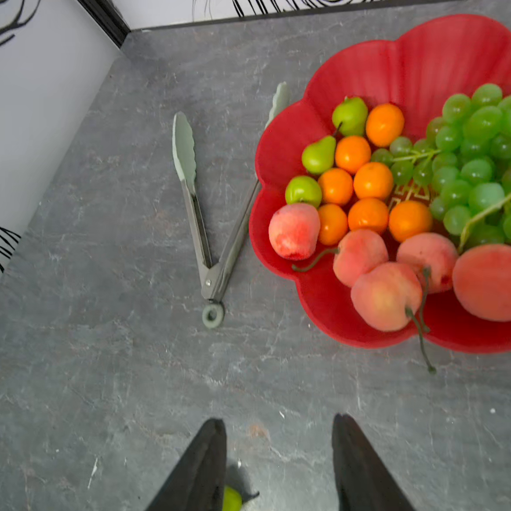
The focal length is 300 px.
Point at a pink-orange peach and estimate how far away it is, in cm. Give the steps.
Location: (387, 290)
Opposite edges: (360, 315), (417, 280)
Size in the image = sqrt((417 - 360)**2 + (315 - 280)**2) = 67 px
Actual size ~ 4.0 cm
Depth = focal length * actual size / size in the image = 300 * 4.0 / 67 = 17.9 cm
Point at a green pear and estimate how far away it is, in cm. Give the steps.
Location: (352, 111)
Opposite edges: (332, 116), (367, 116)
Size in the image = 367 - 332 = 35 px
Actual size ~ 3.1 cm
Depth = focal length * actual size / size in the image = 300 * 3.1 / 35 = 26.6 cm
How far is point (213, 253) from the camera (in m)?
0.322
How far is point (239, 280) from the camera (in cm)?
30.0
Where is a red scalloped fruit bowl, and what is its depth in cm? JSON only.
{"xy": [460, 52], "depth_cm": 23.7}
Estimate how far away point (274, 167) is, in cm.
27.2
